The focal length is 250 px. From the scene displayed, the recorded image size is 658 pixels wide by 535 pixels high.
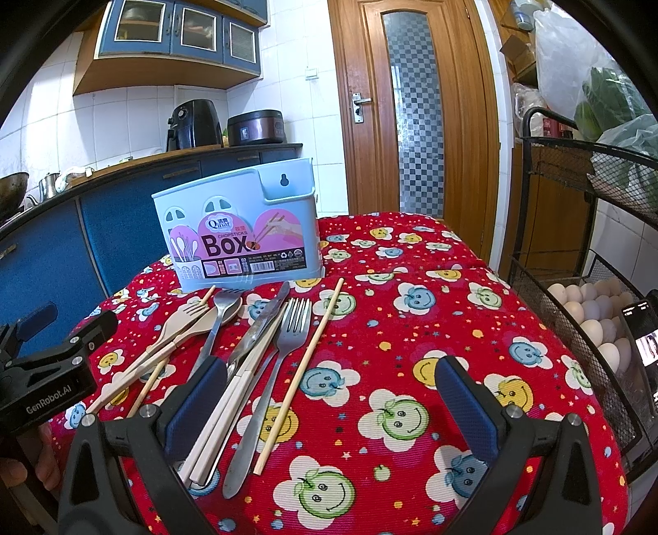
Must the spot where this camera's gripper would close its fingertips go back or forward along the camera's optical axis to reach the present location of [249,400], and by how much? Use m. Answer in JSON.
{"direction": "forward", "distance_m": 0.019}

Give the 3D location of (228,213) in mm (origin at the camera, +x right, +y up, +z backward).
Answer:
(-100, 71, -229)

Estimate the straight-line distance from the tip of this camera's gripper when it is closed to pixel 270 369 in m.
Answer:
0.065

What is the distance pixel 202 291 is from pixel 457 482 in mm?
290

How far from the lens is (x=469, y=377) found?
0.085 metres

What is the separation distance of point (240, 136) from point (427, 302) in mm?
1305

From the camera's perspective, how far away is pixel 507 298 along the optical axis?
0.694 feet

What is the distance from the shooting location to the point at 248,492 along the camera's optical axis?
3.60 inches

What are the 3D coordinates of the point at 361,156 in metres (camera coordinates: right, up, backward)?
(0.171, 0.705, -1.243)

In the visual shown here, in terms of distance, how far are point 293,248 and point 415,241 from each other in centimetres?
20.9

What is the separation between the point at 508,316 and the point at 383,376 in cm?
12.9

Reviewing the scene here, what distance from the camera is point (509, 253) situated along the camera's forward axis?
101.4cm

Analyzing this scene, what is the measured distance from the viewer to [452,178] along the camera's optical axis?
1.147 metres

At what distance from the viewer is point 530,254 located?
0.756m

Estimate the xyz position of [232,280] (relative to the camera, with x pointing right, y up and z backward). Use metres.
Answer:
(-0.111, 0.006, -0.273)

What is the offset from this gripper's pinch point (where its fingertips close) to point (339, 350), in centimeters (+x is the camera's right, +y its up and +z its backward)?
(0.6, -1.1, -5.3)

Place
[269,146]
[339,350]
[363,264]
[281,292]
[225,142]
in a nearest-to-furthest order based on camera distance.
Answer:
[339,350] < [281,292] < [363,264] < [269,146] < [225,142]

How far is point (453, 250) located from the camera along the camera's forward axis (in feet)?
1.071

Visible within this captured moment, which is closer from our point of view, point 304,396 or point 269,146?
point 304,396

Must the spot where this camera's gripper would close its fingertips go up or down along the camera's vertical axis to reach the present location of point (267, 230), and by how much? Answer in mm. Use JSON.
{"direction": "up", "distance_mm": 92}

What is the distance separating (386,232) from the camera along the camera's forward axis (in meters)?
0.406

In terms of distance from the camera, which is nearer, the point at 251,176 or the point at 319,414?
the point at 319,414

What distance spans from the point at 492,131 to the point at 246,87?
1.505 meters

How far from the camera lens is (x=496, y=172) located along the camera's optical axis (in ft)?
3.382

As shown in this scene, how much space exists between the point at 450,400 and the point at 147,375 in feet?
0.711

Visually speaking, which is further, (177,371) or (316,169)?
(316,169)

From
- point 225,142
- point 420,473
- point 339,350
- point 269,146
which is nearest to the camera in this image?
point 420,473
